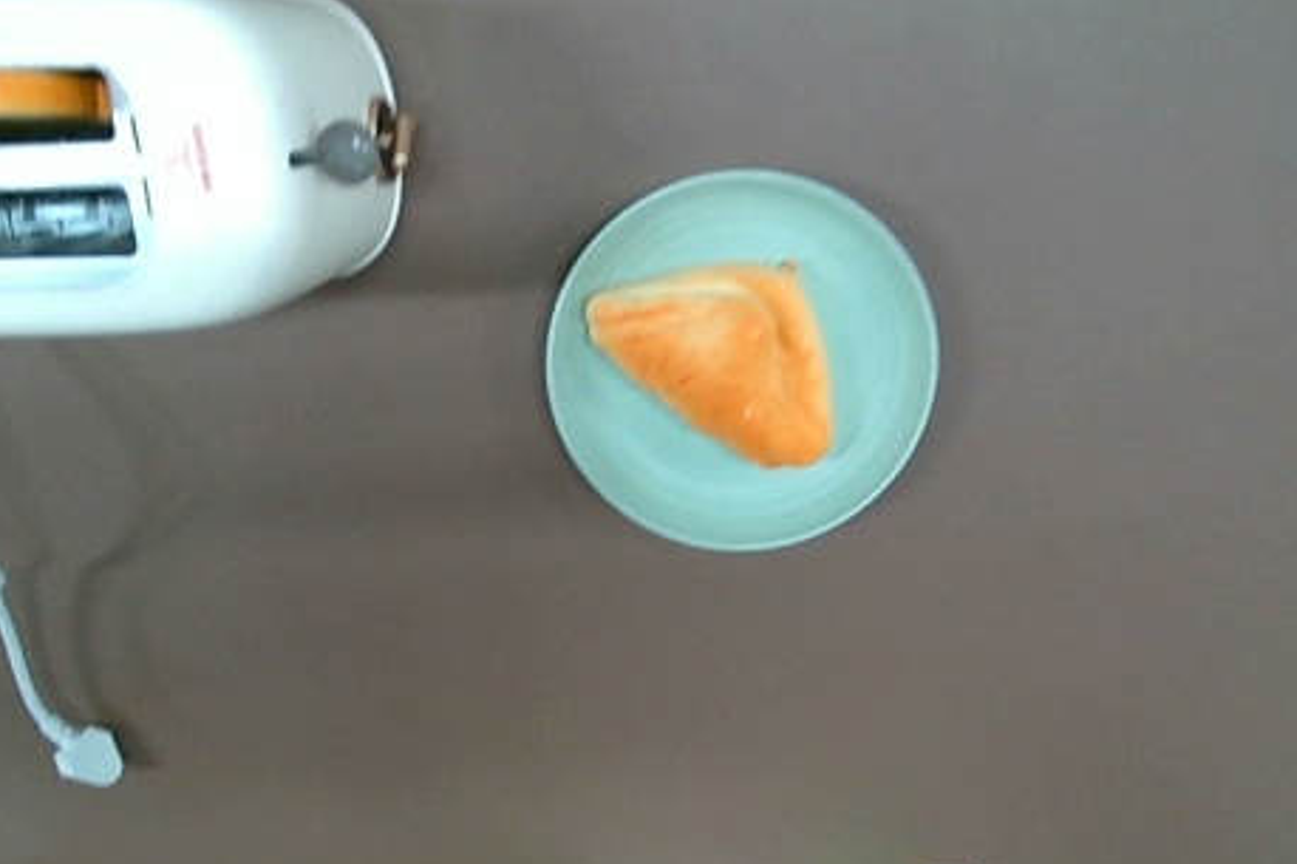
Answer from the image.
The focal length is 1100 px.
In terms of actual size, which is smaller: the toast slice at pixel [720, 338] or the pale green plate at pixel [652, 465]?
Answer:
toast slice
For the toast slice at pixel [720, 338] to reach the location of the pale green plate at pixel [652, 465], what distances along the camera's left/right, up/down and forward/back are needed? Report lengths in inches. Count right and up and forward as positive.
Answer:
[-1.4, -2.4, +2.6]
